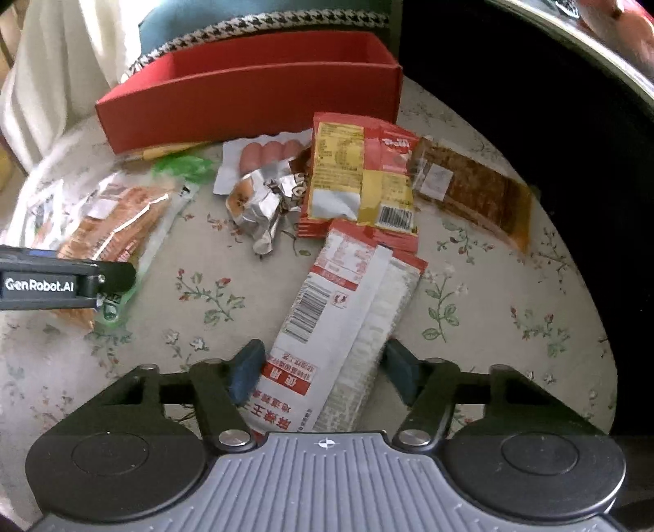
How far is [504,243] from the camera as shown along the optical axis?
0.195m

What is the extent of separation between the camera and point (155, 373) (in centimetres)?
7.9

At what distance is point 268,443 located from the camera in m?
0.056

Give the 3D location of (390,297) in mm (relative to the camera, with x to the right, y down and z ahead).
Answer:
(33, 11, 158)

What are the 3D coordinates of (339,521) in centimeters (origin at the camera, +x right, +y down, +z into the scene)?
(0.2, 3.8, 3.6)

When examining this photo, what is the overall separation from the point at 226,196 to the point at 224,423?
19.1cm

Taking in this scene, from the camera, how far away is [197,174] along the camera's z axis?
8.73 inches

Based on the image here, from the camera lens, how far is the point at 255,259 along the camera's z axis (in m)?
0.191

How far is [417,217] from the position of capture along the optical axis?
0.207 m

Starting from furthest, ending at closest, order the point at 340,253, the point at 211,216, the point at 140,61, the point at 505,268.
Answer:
the point at 140,61
the point at 211,216
the point at 505,268
the point at 340,253

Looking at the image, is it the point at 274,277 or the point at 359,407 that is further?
the point at 274,277

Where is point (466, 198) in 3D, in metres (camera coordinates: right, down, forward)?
(0.102, -0.057, 0.204)

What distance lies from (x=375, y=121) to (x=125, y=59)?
320mm

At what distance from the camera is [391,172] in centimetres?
18.6

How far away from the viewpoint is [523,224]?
20.0cm

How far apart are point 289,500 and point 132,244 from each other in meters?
0.176

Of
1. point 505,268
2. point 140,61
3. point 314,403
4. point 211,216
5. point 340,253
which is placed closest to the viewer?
point 314,403

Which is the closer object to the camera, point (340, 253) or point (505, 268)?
point (340, 253)

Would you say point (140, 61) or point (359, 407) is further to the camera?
point (140, 61)

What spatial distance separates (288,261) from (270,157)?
0.088 metres

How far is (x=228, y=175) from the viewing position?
0.222m

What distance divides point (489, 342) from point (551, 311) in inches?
2.41

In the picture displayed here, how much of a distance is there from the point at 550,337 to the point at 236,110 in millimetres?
292
